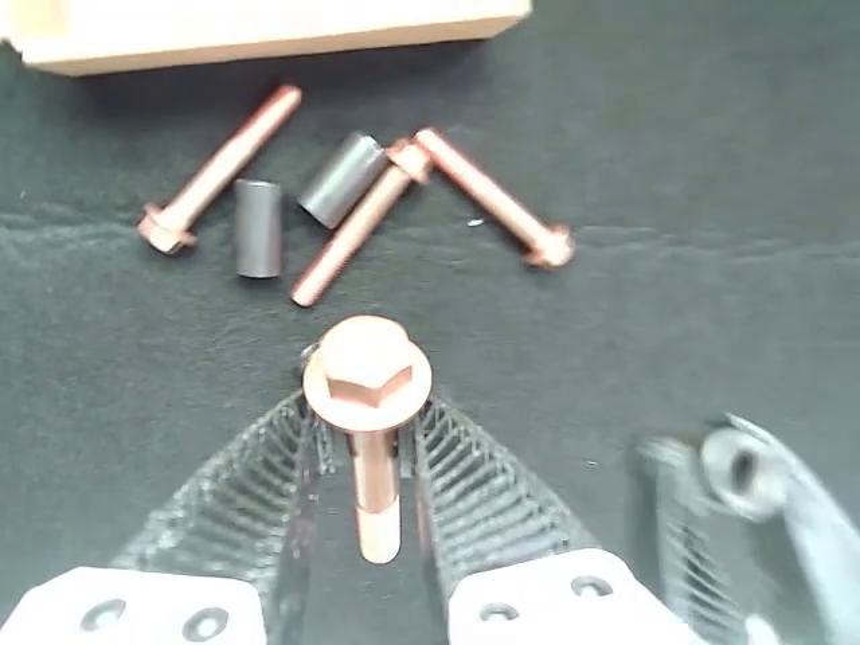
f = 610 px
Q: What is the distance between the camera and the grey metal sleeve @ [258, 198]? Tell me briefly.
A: 209 mm.
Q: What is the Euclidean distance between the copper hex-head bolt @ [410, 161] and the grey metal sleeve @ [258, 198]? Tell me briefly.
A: 54 mm or so.
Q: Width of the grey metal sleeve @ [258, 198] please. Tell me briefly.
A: I'd put it at 16 mm.
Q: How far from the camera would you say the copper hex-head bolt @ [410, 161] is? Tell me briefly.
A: Estimated at 212 mm.
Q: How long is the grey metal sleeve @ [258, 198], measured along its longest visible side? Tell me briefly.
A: About 33 mm.
